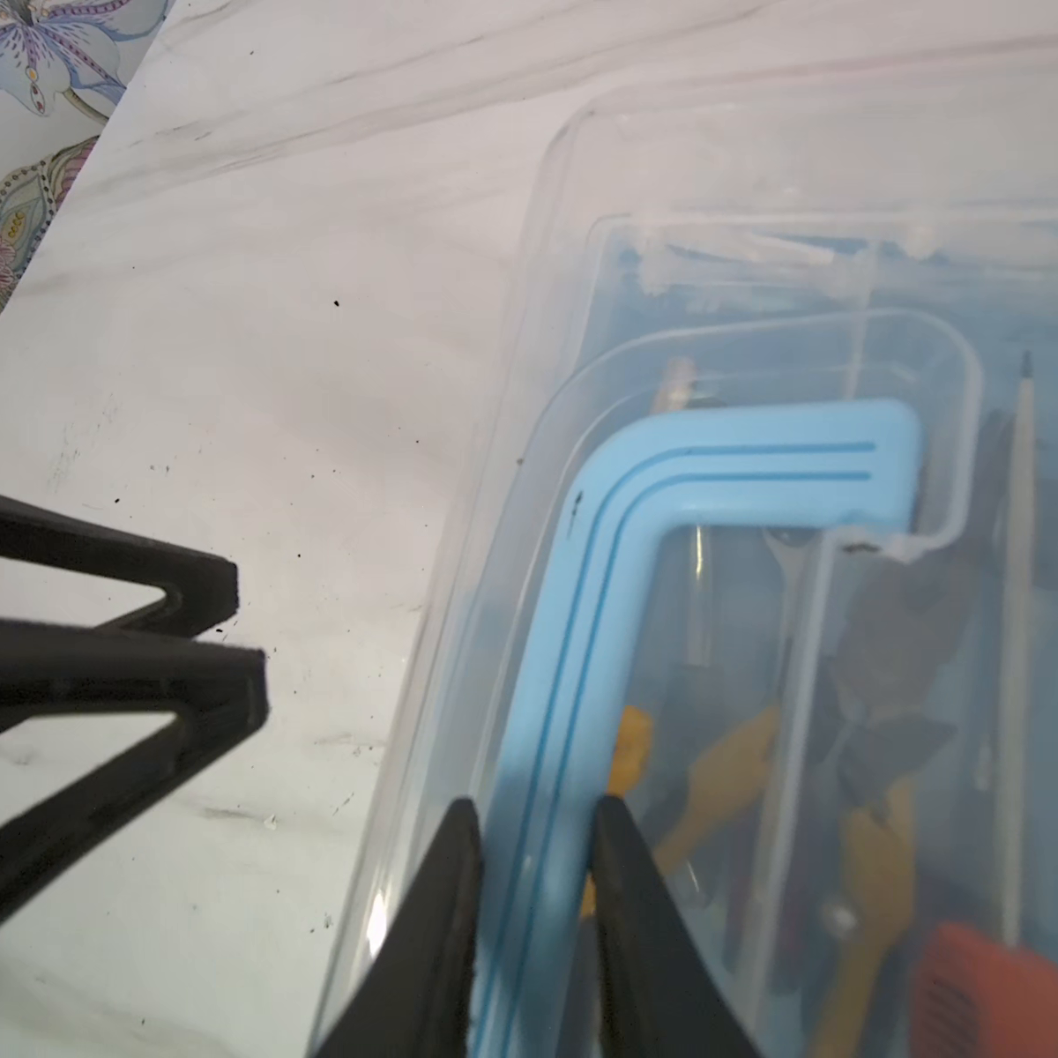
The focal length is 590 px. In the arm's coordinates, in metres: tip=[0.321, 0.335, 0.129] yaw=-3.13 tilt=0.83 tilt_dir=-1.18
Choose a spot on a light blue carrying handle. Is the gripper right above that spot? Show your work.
Light blue carrying handle: at (786, 465)
Spot straight below the gripper: (525, 838)
Gap right in the picture ≈ 0.045 m
Gap up in the picture ≈ 0.053 m
Picture right, in the arm's axes = (cos(yaw), sin(yaw)) = (cos(-3.13), sin(-3.13)) = (-1.000, -0.012)
Picture up, in the arm's axes = (-sin(yaw), cos(yaw)) = (0.012, -1.000)
Move = gap right × picture right + gap up × picture up = 0.045 × (-1.000, -0.012) + 0.053 × (0.012, -1.000) = (-0.044, -0.054) m
Goal = tip + move = (0.321, 0.335) + (-0.044, -0.054) = (0.277, 0.281) m
Distance to move = √((-0.044)² + (-0.054)²) = 0.070 m
Lined up (within 0.02 m)? 0.070 ≥ 0.02, so no
